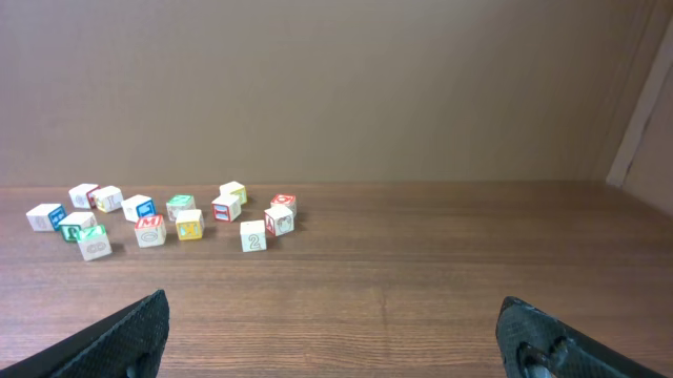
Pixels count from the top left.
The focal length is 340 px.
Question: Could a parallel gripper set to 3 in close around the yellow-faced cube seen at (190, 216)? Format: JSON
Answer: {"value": true}

